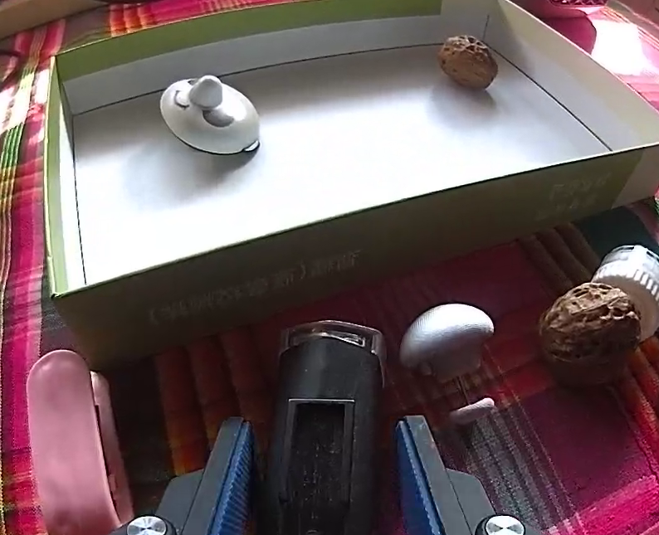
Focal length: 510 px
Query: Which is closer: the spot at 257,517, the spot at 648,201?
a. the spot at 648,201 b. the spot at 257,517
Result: b
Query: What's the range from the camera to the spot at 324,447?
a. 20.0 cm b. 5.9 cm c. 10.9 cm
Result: c
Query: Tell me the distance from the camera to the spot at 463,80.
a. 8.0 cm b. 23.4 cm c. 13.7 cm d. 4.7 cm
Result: b
